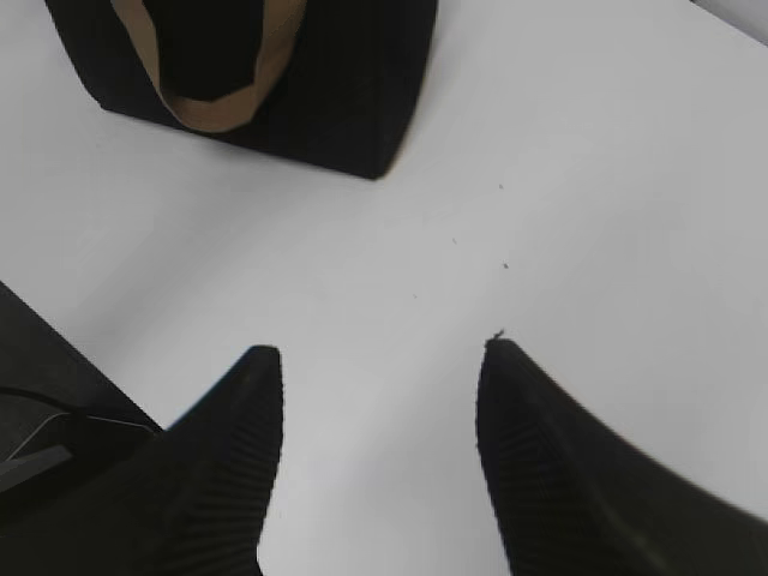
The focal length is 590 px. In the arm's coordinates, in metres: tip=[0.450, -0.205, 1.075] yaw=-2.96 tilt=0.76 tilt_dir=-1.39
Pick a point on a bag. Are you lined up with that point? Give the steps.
Bag: at (336, 97)
Spot straight below the gripper: (374, 446)
Error right in the picture ≈ -0.024 m
Error up in the picture ≈ 0.213 m
Picture right, in the arm's axes = (cos(yaw), sin(yaw)) = (cos(-2.96), sin(-2.96)) = (-0.984, -0.181)
Picture up, in the arm's axes = (-sin(yaw), cos(yaw)) = (0.181, -0.984)
Move = error right * picture right + error up * picture up = -0.024 * (-0.984, -0.181) + 0.213 * (0.181, -0.984) = (0.062, -0.205) m
New position = tip + move = (0.450, -0.205) + (0.062, -0.205) = (0.512, -0.410) m
Distance to move = sqrt(0.062^2 + (-0.205)^2) = 0.214 m
Lined up (within 0.02 m)? 0.214 >= 0.02, so no
